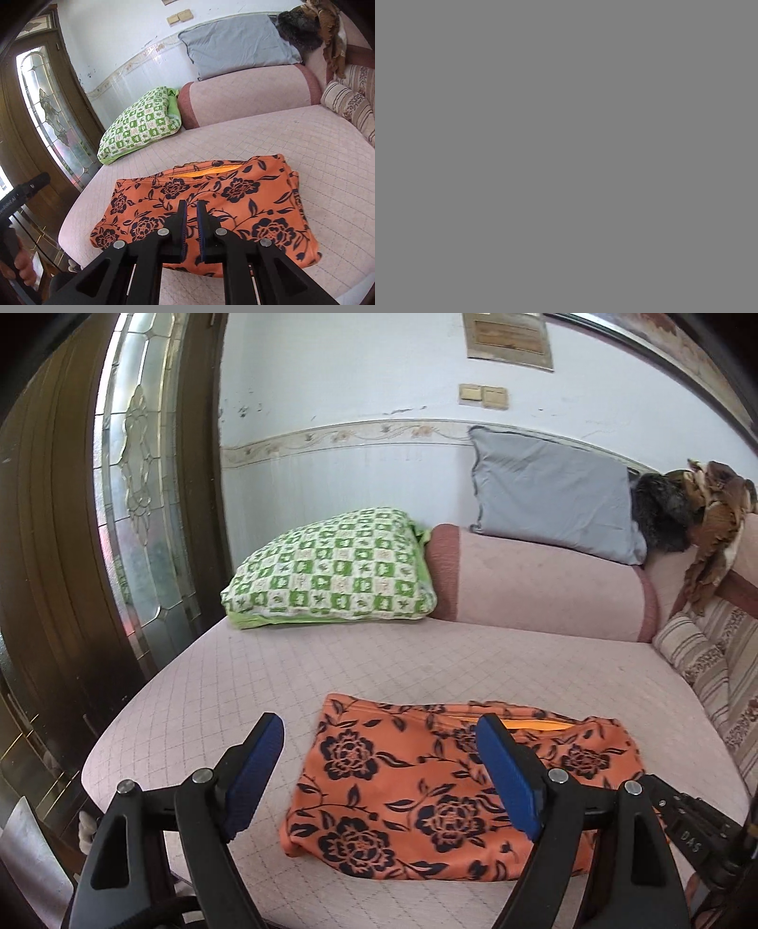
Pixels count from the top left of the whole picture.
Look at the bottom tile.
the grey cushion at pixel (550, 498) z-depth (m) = 0.693
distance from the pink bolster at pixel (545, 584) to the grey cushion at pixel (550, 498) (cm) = 28.5
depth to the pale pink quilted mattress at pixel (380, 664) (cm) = 56.3
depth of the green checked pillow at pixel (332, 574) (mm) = 641
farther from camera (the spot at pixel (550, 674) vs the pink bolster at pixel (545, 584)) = pink bolster at pixel (545, 584)
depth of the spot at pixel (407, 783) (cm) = 29.3
